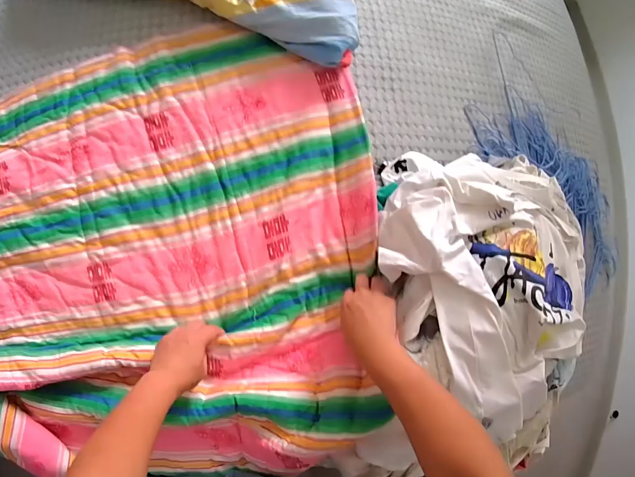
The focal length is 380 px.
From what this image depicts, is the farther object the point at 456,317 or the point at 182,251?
the point at 182,251

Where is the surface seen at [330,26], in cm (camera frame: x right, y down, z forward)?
(3.3, -35.1, 55.4)

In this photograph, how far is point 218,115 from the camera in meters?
0.565

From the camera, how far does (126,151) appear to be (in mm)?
528

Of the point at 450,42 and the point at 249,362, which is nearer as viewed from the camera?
the point at 249,362

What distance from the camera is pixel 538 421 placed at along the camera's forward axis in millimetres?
539

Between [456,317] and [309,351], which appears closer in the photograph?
[456,317]

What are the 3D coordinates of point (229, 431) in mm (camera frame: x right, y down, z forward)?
(-139, 316, 546)

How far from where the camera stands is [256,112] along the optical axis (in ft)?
1.926

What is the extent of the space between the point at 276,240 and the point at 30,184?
0.425 m

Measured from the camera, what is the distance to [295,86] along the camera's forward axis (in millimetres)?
606

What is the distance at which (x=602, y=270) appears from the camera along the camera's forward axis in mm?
849

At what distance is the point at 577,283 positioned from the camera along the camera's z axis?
0.553 m

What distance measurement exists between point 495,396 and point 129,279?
57.9 centimetres

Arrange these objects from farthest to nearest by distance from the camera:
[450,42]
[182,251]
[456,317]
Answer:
[450,42], [182,251], [456,317]

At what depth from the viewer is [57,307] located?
496 mm

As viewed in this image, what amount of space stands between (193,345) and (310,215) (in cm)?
27.5

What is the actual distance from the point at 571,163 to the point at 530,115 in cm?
14.6

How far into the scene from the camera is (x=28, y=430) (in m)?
0.431

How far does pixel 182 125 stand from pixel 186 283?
251 millimetres

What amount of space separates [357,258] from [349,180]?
126 millimetres

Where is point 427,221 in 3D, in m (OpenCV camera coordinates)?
(0.151, -0.026, 0.504)

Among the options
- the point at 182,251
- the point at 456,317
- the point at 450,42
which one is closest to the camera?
the point at 456,317
